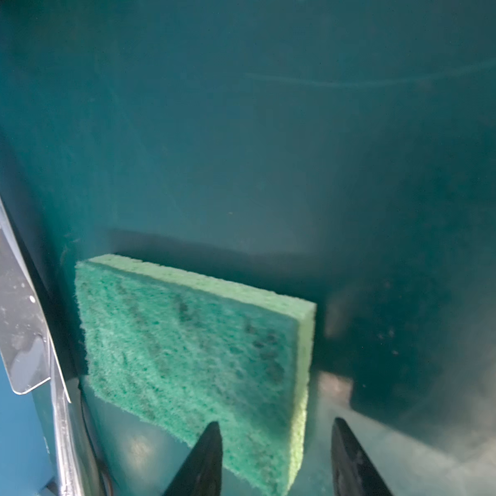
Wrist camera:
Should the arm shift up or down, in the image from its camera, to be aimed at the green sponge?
Up.
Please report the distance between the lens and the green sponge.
10.2 cm.
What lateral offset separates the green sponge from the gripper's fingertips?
2.7 cm left.
